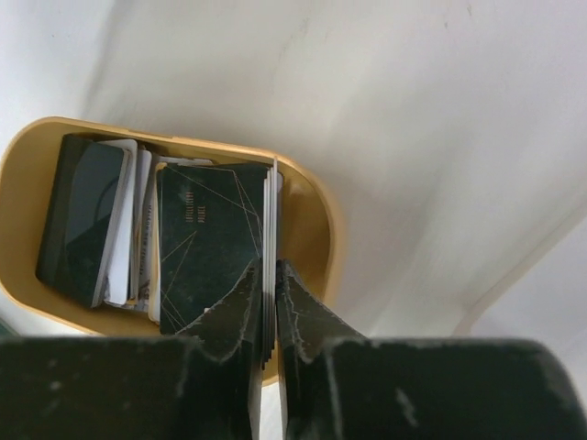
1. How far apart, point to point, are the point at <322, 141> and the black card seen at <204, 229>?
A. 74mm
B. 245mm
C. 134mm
A
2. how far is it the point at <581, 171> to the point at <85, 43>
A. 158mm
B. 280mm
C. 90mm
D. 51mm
B
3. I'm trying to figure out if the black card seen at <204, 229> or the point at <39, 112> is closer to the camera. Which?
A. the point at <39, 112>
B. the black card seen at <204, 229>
B
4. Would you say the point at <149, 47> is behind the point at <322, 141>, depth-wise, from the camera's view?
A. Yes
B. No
A
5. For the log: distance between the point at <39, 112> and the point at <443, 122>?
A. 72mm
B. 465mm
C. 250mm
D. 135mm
C
